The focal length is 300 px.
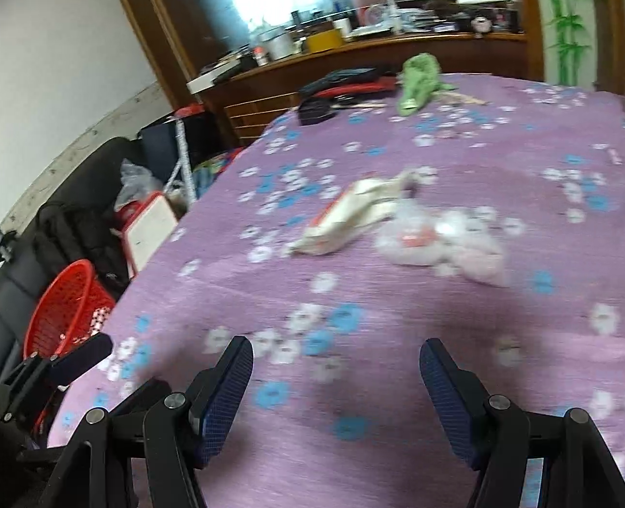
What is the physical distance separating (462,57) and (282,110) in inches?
24.01

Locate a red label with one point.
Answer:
(329, 207)

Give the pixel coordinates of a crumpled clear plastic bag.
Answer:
[438, 239]

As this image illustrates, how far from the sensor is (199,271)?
11.74 inches

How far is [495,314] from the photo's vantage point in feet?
0.536

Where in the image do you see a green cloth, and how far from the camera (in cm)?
(418, 82), 40.9 cm

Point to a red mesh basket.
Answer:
(68, 312)

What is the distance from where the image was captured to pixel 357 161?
34.3 cm

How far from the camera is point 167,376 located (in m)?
0.217

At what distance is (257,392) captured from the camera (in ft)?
0.608

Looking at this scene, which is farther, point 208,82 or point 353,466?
point 208,82

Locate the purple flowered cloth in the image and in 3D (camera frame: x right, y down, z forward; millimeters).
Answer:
[438,317], at (82, 41, 179)

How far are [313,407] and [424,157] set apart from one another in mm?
280

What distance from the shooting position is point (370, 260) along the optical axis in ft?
0.763

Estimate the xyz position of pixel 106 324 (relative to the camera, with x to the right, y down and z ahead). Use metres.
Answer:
(-0.259, 0.085, 0.296)

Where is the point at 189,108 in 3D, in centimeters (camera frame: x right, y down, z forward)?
(-53.5, -62.1, 108.4)

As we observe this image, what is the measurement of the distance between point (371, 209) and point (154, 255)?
0.937ft

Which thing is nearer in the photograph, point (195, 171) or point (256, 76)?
point (256, 76)

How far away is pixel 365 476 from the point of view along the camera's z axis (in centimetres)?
12.7

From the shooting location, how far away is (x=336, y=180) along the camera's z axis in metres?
0.330

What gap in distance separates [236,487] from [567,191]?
37.1 cm

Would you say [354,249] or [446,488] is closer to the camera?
[446,488]
